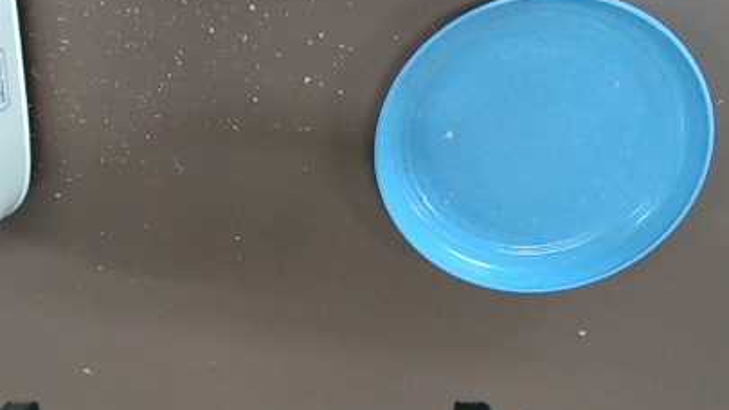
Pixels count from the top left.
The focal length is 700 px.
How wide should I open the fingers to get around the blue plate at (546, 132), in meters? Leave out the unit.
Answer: 0.197
